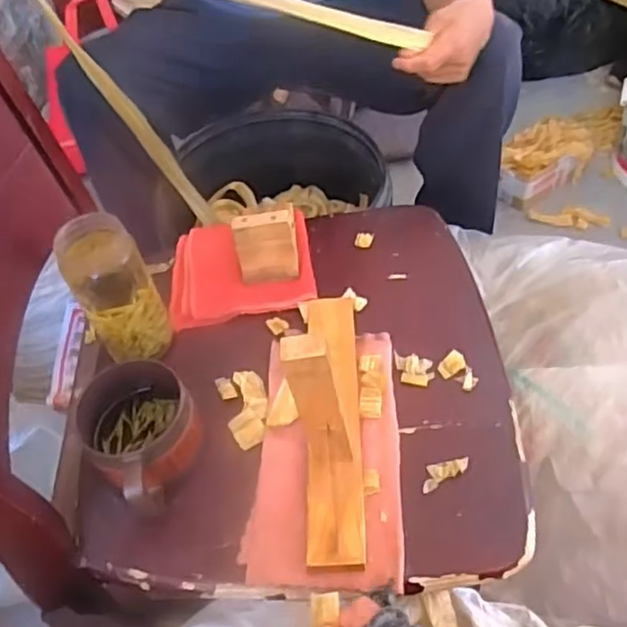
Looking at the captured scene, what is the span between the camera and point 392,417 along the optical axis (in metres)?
0.57

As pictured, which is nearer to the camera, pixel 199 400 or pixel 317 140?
pixel 199 400

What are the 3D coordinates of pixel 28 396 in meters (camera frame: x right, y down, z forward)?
(-0.480, 0.140, 1.087)

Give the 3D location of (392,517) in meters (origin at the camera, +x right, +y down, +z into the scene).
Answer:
(0.064, 0.165, 0.523)

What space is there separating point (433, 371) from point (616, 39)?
137.5 centimetres

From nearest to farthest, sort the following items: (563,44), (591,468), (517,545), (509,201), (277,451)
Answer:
(517,545)
(277,451)
(591,468)
(509,201)
(563,44)

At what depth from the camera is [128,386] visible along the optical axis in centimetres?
56.4

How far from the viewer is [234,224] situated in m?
0.64

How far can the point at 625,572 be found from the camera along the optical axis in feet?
2.05

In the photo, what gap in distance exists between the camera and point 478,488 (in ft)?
1.75

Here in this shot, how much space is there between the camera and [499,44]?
88.9 cm

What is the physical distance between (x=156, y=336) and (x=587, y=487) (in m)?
0.46

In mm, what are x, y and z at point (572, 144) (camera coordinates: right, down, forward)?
(527, -344, 1313)

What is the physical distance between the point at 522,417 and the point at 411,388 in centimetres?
15.9

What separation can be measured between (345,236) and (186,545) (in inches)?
14.77

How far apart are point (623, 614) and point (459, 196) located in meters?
0.63

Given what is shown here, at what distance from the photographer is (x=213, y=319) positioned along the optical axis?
0.68m

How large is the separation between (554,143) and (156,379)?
3.594 feet

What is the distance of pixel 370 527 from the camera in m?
0.52

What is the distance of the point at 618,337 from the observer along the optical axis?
722mm

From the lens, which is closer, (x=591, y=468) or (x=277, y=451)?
(x=277, y=451)

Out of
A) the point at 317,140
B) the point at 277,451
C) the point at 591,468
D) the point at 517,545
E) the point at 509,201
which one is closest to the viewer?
the point at 517,545

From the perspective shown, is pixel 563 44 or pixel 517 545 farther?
pixel 563 44
